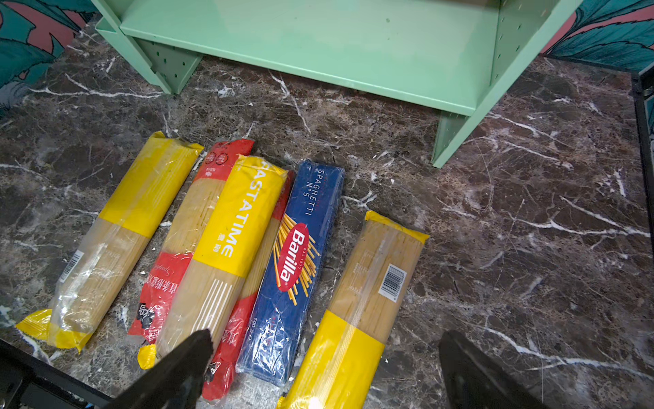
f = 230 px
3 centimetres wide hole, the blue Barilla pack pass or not No
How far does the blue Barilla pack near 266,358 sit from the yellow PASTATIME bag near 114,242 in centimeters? 26.1
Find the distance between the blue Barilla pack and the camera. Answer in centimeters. 25.8
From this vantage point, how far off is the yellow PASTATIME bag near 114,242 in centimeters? 31.8
